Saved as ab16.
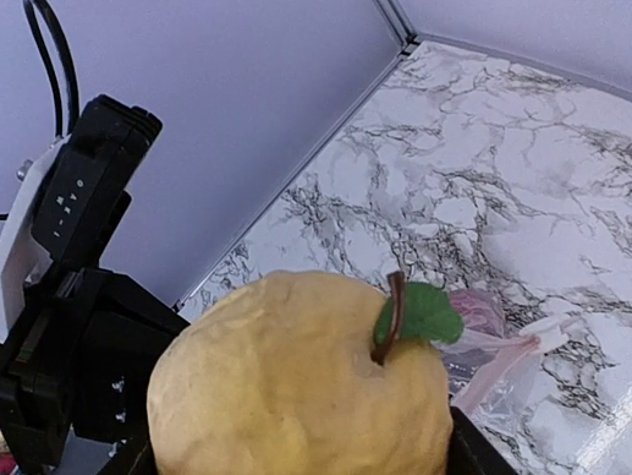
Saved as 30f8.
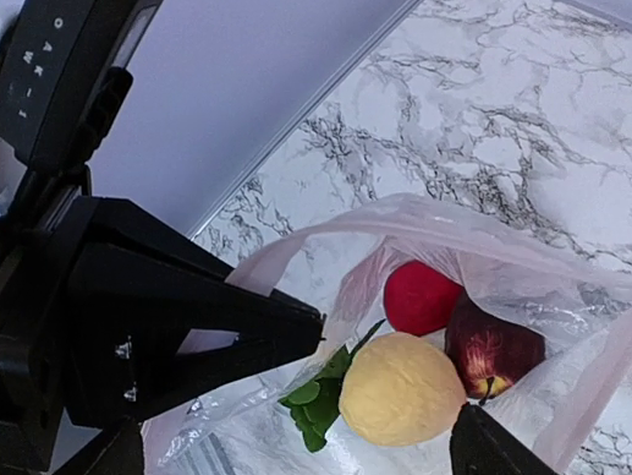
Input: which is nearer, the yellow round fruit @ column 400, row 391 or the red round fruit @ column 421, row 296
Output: The yellow round fruit.
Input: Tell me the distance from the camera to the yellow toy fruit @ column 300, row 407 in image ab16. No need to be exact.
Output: Roughly 7 cm.
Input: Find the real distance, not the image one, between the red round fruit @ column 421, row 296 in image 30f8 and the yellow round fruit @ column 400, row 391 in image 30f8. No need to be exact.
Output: Roughly 11 cm.
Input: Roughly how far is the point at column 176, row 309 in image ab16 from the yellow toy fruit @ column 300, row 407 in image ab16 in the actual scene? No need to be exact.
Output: Roughly 67 cm.
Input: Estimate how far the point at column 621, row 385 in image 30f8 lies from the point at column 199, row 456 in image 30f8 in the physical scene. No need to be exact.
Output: Roughly 46 cm.
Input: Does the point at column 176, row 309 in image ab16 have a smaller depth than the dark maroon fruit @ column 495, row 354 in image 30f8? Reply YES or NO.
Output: NO.
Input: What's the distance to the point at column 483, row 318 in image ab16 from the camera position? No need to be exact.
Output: Roughly 38 cm.
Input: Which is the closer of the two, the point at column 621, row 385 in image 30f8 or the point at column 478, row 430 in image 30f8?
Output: The point at column 478, row 430 in image 30f8.
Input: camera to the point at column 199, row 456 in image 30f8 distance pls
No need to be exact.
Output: Roughly 46 cm.
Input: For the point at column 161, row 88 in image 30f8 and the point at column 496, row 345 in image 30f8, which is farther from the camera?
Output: The point at column 161, row 88 in image 30f8.
